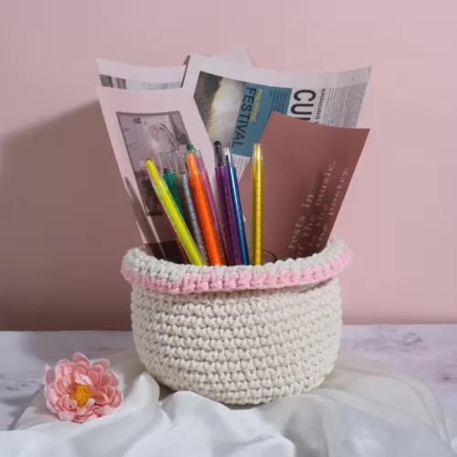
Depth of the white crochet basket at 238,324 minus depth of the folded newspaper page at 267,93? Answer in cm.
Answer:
-14.3 centimeters
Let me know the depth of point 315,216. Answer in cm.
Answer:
68.0 centimeters
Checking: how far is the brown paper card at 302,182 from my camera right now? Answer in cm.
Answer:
68.4 centimeters
